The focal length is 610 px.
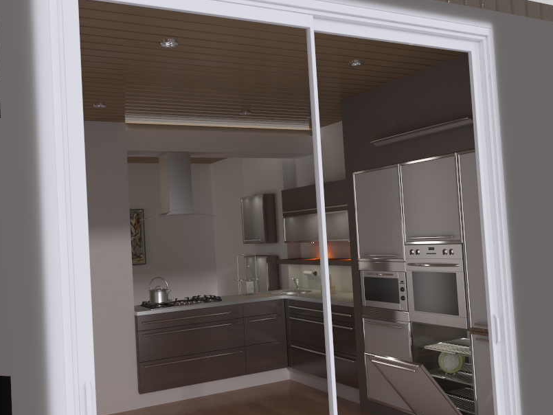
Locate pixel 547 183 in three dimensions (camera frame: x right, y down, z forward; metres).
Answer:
(1.54, -0.14, 3.46)

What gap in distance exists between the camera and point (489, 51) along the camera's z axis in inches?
130

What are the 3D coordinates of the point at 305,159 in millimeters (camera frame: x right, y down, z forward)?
(333, -559, 7044)

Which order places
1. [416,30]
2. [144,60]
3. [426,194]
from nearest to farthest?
1. [416,30]
2. [144,60]
3. [426,194]

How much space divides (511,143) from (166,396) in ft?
13.2

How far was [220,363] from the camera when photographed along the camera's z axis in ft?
19.8

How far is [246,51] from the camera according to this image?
3793 mm

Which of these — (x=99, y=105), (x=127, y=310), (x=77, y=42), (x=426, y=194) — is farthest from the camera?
(x=127, y=310)

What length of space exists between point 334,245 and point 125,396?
2608 mm

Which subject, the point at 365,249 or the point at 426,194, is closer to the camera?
the point at 426,194

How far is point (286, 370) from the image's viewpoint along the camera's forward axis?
21.3 ft

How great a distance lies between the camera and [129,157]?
8.22m

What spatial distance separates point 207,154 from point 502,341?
3.93 m

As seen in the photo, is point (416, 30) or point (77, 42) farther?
point (416, 30)

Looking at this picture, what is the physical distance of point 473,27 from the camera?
128 inches

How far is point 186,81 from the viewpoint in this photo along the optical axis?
4.43m

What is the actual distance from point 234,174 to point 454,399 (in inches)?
193

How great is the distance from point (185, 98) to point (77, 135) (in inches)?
111

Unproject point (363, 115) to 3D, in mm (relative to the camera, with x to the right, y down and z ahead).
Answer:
(727, -776, 5125)

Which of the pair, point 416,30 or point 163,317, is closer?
point 416,30

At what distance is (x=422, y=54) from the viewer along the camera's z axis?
4106 mm

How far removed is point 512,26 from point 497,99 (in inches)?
17.8

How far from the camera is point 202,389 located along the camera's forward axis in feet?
19.7
